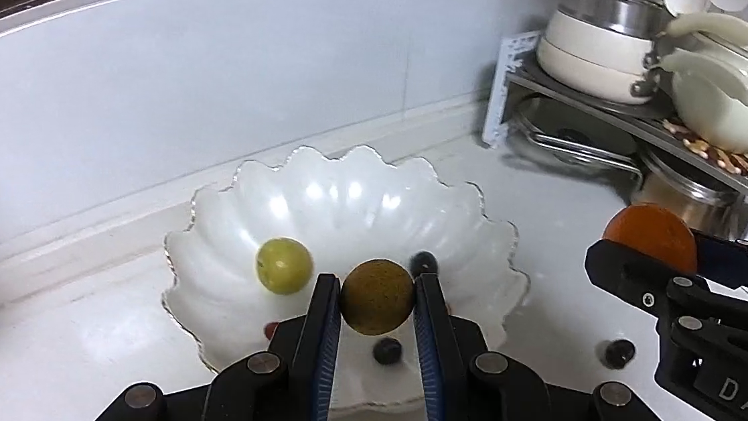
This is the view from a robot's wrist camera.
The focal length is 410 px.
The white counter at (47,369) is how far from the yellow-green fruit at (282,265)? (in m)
The actual distance between the yellow-green fruit at (282,265) and the white counter at (47,369) is close to 0.241m.

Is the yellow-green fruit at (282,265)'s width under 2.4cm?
Nope

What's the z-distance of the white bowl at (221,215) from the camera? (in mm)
The white bowl at (221,215) appears at a camera distance of 355mm.

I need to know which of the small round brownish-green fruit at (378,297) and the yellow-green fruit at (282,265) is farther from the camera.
From the camera's viewpoint, the farther of the small round brownish-green fruit at (378,297) and the yellow-green fruit at (282,265) is the yellow-green fruit.

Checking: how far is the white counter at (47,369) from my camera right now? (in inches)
From where the picture was taken, the white counter at (47,369) is about 9.5in away.

